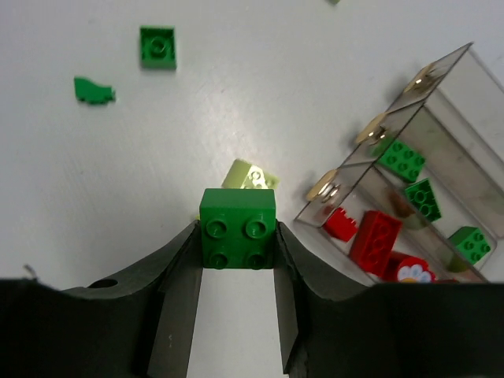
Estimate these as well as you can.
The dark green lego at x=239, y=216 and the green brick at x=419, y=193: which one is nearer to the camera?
dark green lego

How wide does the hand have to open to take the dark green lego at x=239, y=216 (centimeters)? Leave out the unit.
3.2

